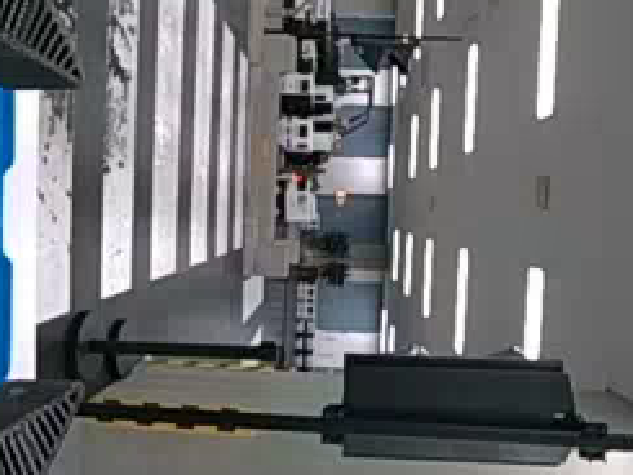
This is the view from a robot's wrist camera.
Question: how far away is the surface at 308,63 from the camera in this shot
A: 9.4 m B: 18.5 m C: 36.7 m D: 4.7 m
Answer: A

Question: Pick the farther one: the surface at 109,73 or the surface at 512,287.
A: the surface at 512,287 B: the surface at 109,73
Answer: A

Question: Camera distance of the surface at 254,70?
A: 3.1 m B: 6.8 m
Answer: B

Question: How far into the scene is the surface at 236,323, counting from the camera?
A: 11.1 m B: 6.5 m
Answer: B

Question: The surface at 285,458 — depth?
A: 0.6 m B: 2.5 m C: 1.2 m D: 0.3 m
Answer: B

Question: Checking: how far is the surface at 626,60 from my camera right now?
A: 0.8 m B: 1.6 m C: 3.3 m
Answer: C

